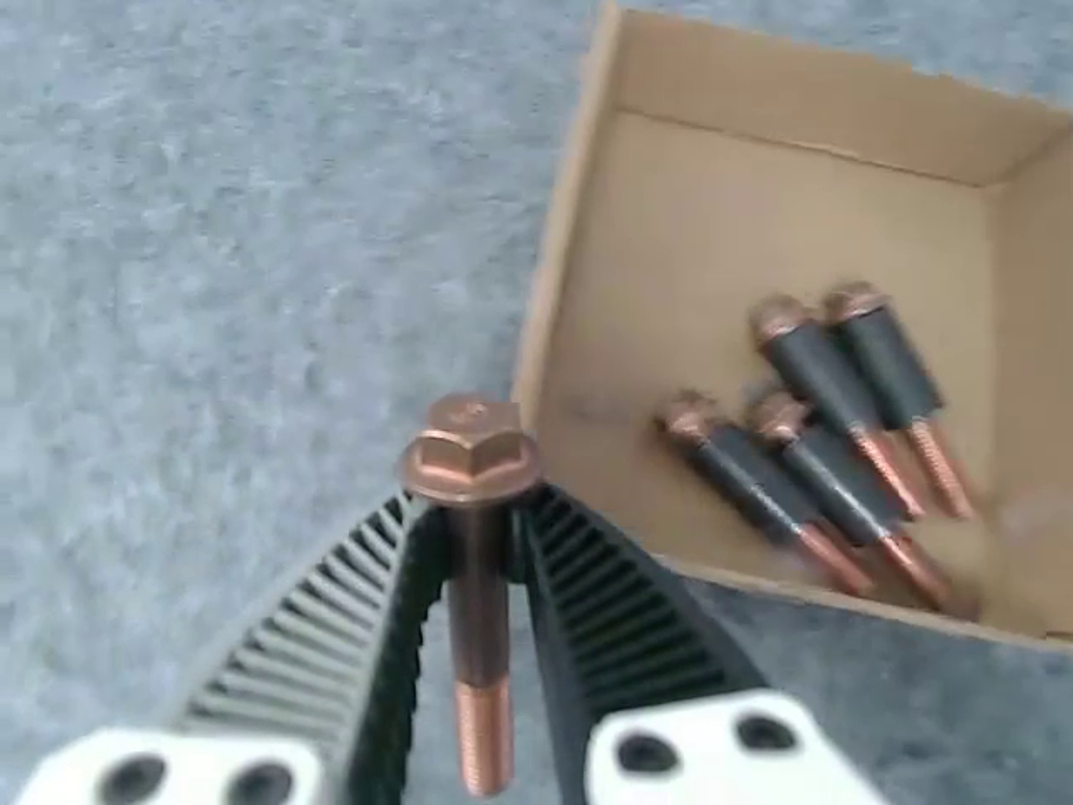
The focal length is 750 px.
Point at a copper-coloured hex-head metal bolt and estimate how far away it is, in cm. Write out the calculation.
Location: (862, 317)
Edge pixels: (845, 284), (970, 515)
Apparent size = √((970 − 845)² + (515 − 284)²) = 263 px
True size ≈ 8.4 cm
Depth = focal length × true size / apparent size = 750 × 8.4 / 263 = 24.0 cm
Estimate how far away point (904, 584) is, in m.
0.23
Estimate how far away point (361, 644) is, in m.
0.09
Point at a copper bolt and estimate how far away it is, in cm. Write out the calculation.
Location: (922, 435)
Edge pixels: (916, 419), (966, 518)
Apparent size = √((966 − 916)² + (518 − 419)²) = 111 px
True size ≈ 3.5 cm
Depth = focal length × true size / apparent size = 750 × 3.5 / 111 = 23.6 cm
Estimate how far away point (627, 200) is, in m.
0.27
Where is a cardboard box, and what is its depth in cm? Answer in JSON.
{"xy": [743, 166], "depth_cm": 27.3}
